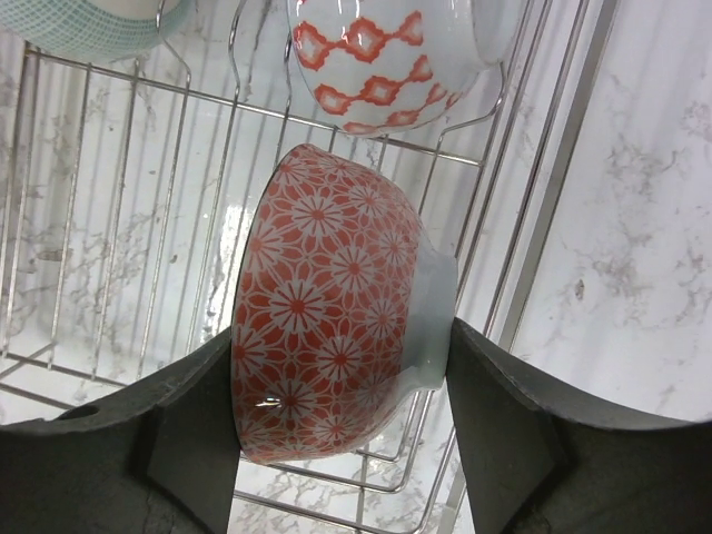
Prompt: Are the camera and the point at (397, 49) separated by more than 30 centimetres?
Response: nope

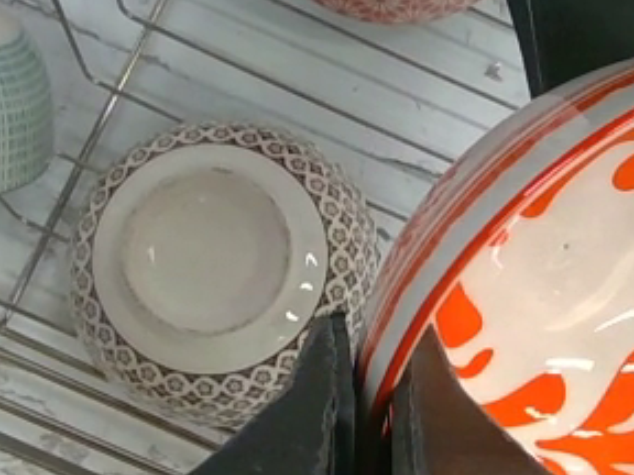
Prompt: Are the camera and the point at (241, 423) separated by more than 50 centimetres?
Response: nope

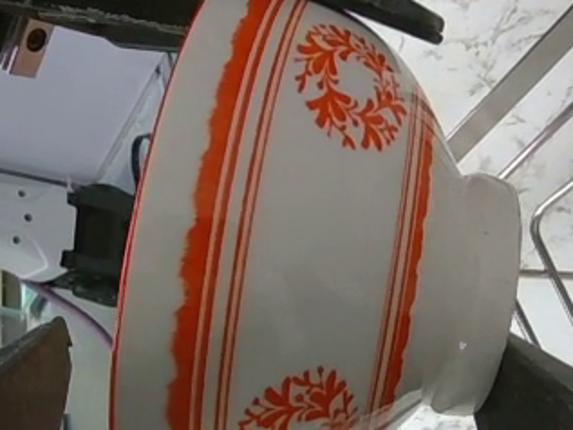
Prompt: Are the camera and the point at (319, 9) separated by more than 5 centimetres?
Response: yep

